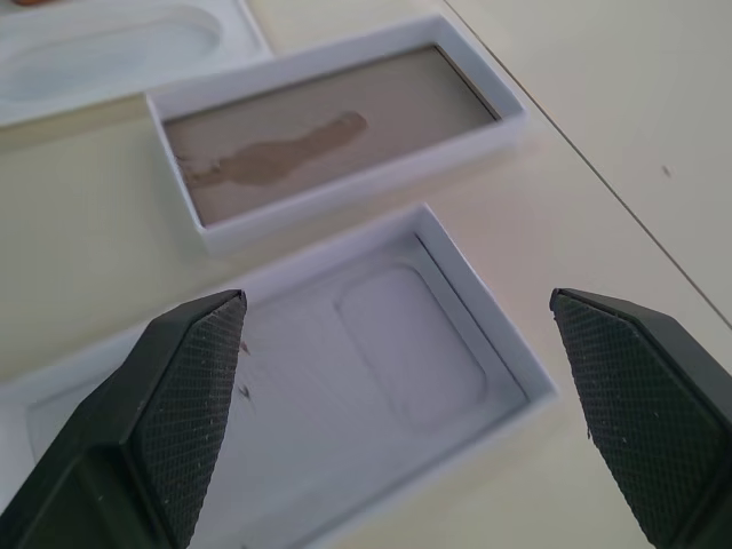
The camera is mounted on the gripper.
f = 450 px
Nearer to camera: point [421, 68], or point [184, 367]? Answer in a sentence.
I'd say point [184, 367].
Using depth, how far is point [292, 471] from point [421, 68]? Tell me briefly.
Estimated: 9.8in.
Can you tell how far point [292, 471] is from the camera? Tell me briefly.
6.8in.
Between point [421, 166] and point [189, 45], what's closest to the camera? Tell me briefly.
Point [421, 166], it seems.
